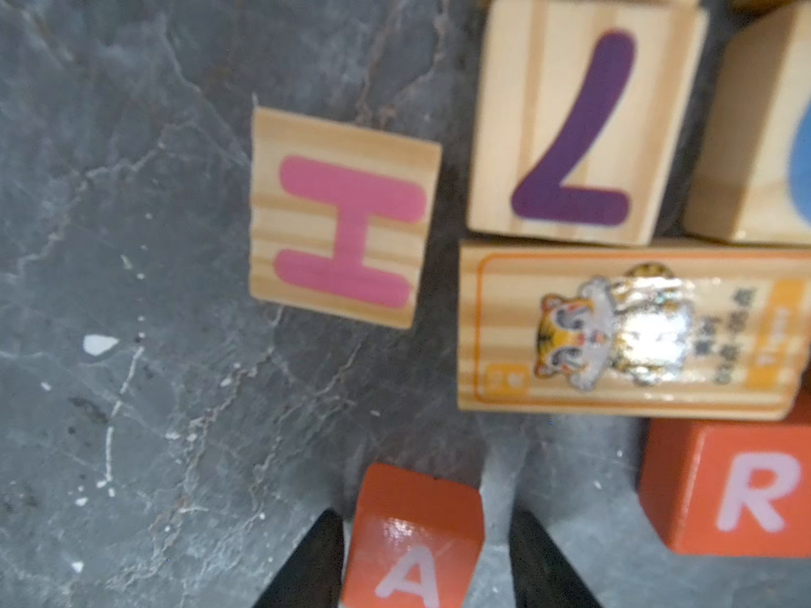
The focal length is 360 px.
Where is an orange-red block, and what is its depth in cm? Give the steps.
Position in the image: (419, 523)
Edge pixels: (352, 532), (475, 564)
Span in pixels = √((475 − 352)² + (564 − 532)²) = 127 px
Actual span ≈ 2.9 cm
Depth = focal length × actual span / span in pixels = 360 × 2.9 / 127 = 8.2 cm
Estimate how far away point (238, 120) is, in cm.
7.0
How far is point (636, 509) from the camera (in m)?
0.092
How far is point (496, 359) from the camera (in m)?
0.066
